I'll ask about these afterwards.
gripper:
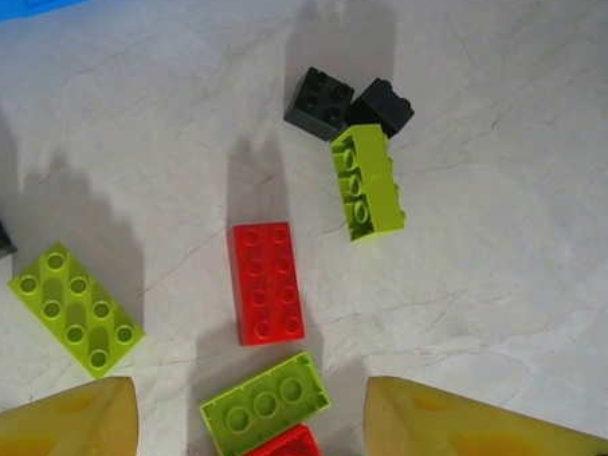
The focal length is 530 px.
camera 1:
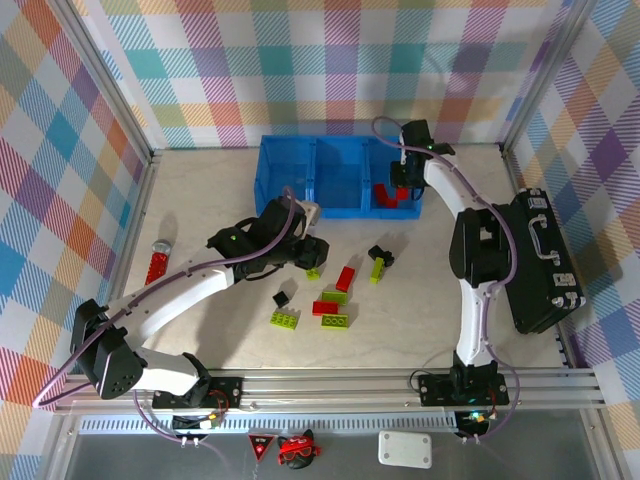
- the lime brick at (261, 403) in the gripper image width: 1.2 inches.
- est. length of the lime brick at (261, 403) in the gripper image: 2.5 inches.
